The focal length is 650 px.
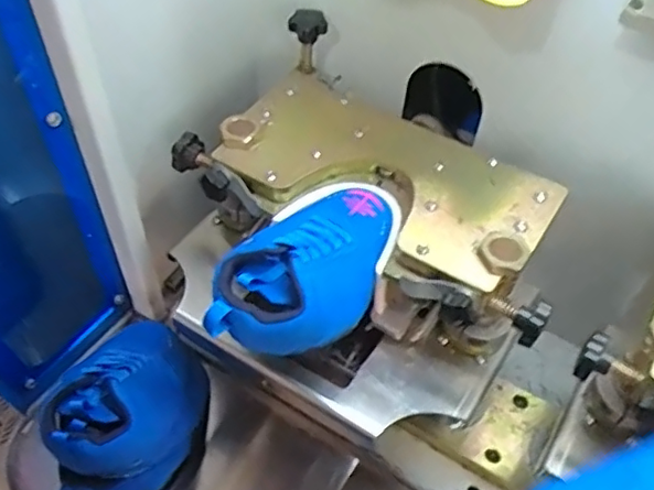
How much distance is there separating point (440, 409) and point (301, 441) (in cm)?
27.4

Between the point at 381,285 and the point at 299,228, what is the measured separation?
0.266 feet

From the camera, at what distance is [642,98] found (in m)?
0.541

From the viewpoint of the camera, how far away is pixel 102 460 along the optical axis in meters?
0.527

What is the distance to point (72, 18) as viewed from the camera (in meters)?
0.469

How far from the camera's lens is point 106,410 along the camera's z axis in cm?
54.0

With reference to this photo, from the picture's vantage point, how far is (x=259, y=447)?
0.771m

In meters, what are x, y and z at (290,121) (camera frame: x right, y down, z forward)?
(-0.034, -0.113, 0.605)

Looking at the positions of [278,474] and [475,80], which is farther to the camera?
[278,474]

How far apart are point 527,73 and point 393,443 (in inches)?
15.04

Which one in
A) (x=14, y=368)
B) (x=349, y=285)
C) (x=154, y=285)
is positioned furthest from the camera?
(x=154, y=285)

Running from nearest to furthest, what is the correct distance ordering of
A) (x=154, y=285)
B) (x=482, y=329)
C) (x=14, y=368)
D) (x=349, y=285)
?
(x=349, y=285)
(x=482, y=329)
(x=14, y=368)
(x=154, y=285)

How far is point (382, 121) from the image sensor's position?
0.596 m

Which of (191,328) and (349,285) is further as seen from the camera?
(191,328)

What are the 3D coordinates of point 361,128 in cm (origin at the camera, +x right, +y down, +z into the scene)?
(3.0, -10.4, 59.0)

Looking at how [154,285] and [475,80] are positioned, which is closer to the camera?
[475,80]

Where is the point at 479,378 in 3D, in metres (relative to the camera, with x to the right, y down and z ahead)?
(0.128, 0.113, 0.550)

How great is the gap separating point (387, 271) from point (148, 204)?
283 mm

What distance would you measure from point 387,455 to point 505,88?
1.232 feet

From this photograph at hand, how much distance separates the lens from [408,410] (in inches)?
20.57

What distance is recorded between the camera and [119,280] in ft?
2.203

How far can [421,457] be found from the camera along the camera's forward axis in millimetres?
661

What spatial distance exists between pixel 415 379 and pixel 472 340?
59 millimetres
